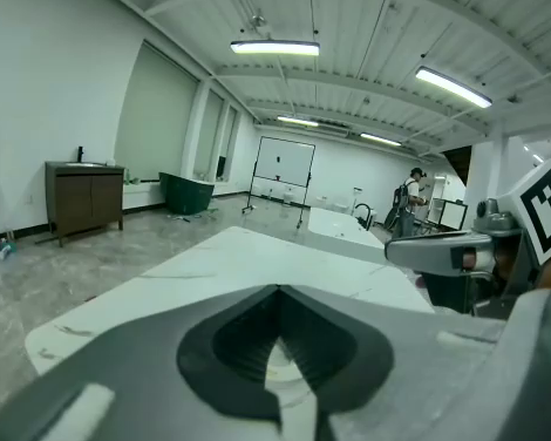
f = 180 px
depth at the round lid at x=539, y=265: not found
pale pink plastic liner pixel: no pale pink plastic liner visible
table position in the image: x=239, y=253
